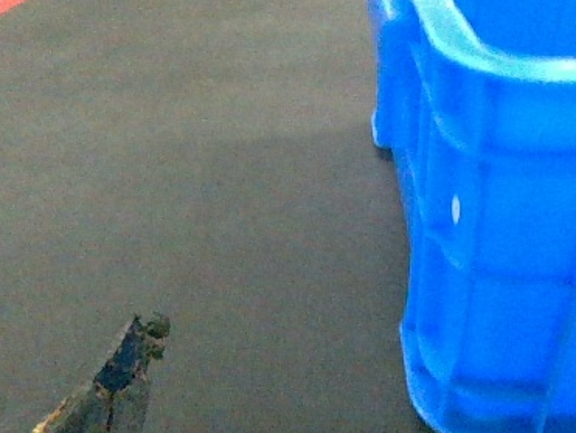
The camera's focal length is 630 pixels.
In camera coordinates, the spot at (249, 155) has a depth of 48.1 cm.
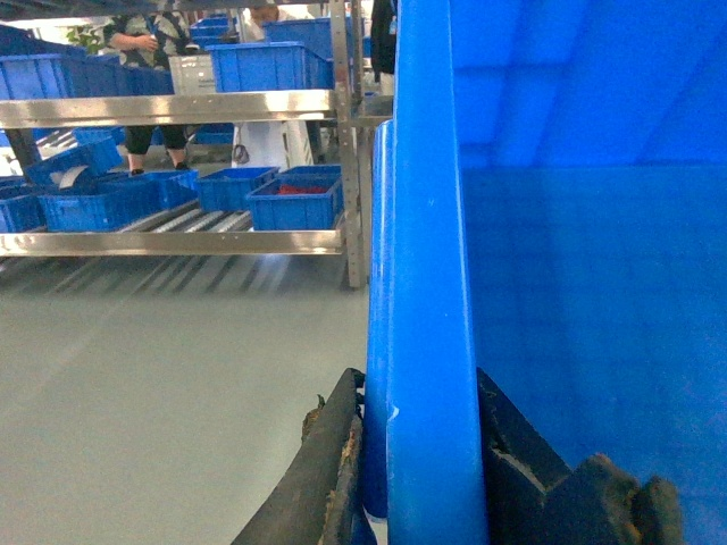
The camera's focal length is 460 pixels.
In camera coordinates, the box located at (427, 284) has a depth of 8.5 cm.
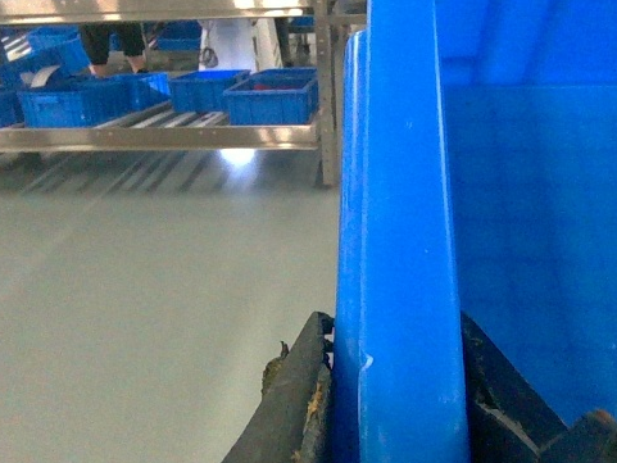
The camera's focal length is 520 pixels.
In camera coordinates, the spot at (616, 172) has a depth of 25.4 cm.
